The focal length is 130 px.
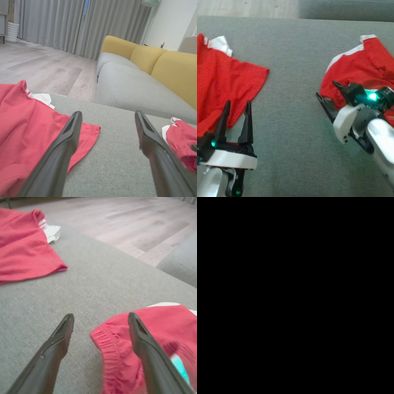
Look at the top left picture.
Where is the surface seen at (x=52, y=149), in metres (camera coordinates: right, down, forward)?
(-0.024, 0.026, 0.069)

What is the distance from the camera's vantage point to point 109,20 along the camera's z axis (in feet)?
10.600

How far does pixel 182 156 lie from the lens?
23.1 centimetres

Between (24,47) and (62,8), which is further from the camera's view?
(62,8)

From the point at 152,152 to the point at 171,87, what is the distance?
123.5 centimetres

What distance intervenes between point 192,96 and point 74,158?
3.178 feet

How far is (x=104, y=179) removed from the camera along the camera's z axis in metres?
0.187

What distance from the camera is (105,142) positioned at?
254mm

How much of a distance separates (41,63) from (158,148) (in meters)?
2.167

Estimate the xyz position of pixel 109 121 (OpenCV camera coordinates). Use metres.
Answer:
(0.029, 0.058, 0.333)

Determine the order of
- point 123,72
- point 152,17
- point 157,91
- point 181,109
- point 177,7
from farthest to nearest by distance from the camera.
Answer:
point 152,17, point 177,7, point 123,72, point 157,91, point 181,109

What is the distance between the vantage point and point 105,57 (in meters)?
1.936

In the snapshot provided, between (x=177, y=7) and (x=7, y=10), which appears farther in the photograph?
(x=7, y=10)

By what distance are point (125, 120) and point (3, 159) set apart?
27.1 centimetres

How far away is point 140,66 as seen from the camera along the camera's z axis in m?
1.977

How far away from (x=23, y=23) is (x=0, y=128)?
388.4 centimetres

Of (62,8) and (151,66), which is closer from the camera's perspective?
(151,66)

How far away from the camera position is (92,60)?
346.9cm

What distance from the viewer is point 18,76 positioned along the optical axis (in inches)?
54.10

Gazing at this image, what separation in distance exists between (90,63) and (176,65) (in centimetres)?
209.2

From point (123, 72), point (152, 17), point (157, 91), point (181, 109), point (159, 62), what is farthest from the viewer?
point (152, 17)

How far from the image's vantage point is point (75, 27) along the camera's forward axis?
10.791 ft

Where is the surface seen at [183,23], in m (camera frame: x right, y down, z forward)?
(1.126, -1.001, 1.713)
